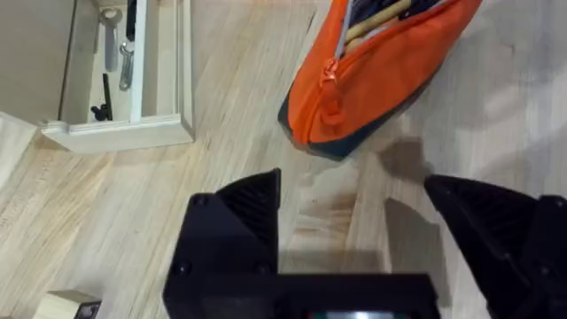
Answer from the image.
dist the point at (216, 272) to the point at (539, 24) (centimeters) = 42.1
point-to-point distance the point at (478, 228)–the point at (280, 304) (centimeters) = 11.3
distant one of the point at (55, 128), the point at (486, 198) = point at (55, 128)
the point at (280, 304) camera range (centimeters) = 9.6
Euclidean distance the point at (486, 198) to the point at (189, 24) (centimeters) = 32.2
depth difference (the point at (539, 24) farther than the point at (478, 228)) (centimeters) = 18.9
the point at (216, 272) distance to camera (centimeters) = 11.7
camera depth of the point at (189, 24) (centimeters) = 34.8
